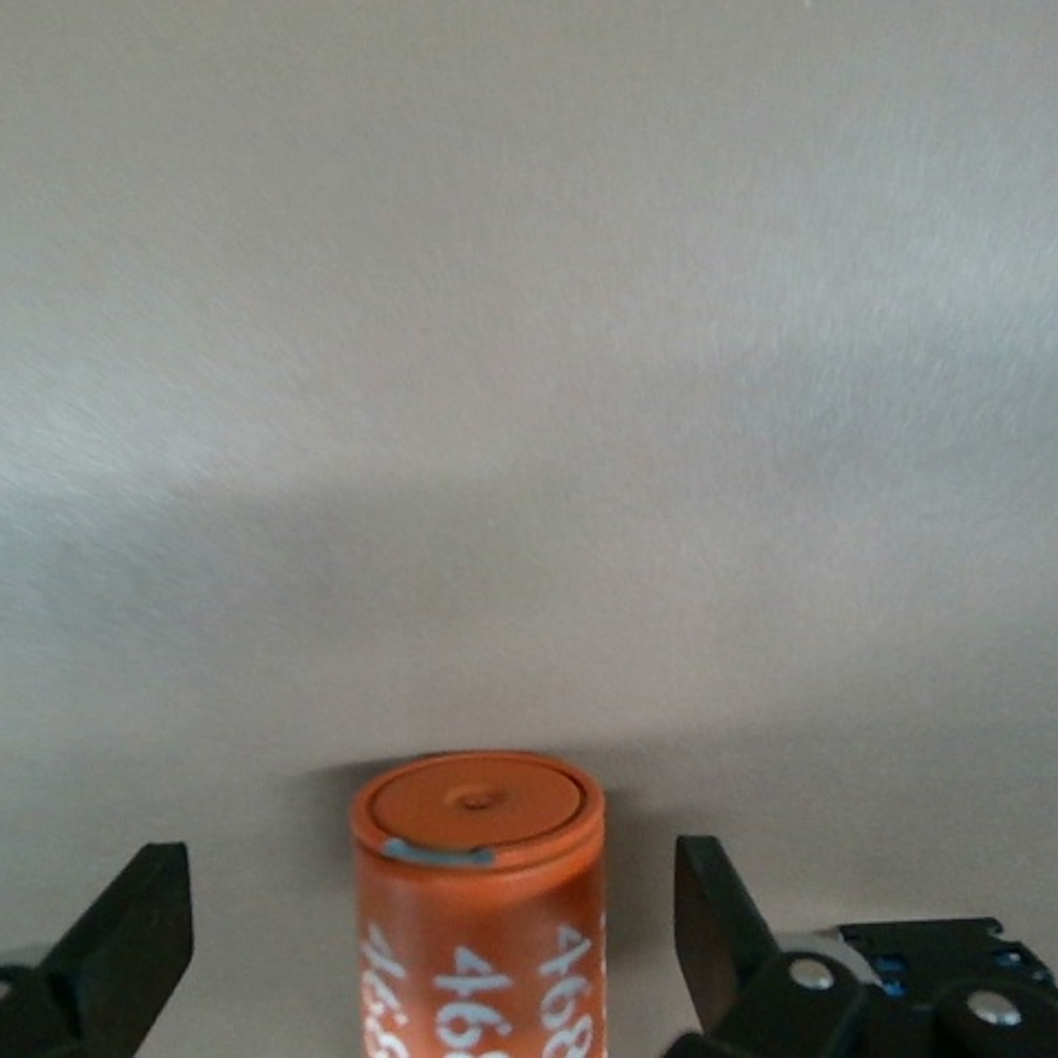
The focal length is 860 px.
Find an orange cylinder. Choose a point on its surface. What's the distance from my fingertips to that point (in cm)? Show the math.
Where the fingertips would meet: pixel (436, 861), depth: about 16.4 cm
Orange cylinder: pixel (479, 871), depth: about 12.9 cm
Forward = object depth - fingertip depth = 12.9 - 16.4 = -3.5 cm
Right of the fingertips: about 0.9 cm
Down from the fingertips: about -1.2 cm
Distance = sqrt(forward^2 + right^2 + down^2) = sqrt((-3.5)^2 + 0.9^2 + (-1.2)^2) = 3.8 cm
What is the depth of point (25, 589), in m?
0.167
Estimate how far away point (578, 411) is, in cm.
15.9
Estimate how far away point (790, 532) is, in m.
0.161
